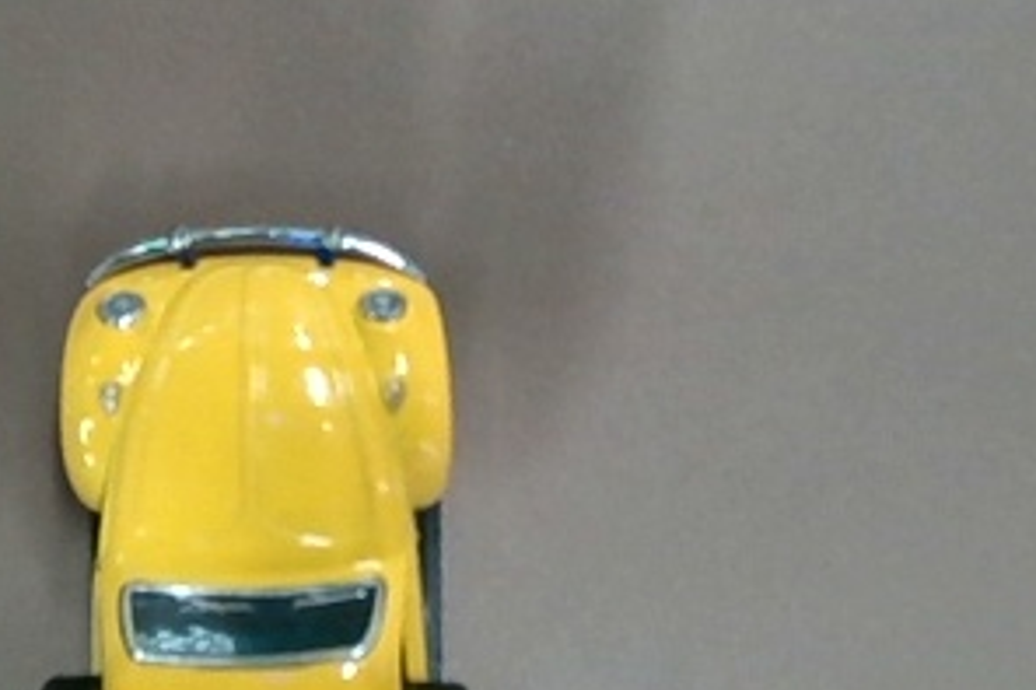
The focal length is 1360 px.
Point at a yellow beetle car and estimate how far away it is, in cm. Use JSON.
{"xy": [253, 369], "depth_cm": 14.7}
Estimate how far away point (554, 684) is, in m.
0.18
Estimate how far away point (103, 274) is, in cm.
16.4
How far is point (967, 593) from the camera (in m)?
0.18
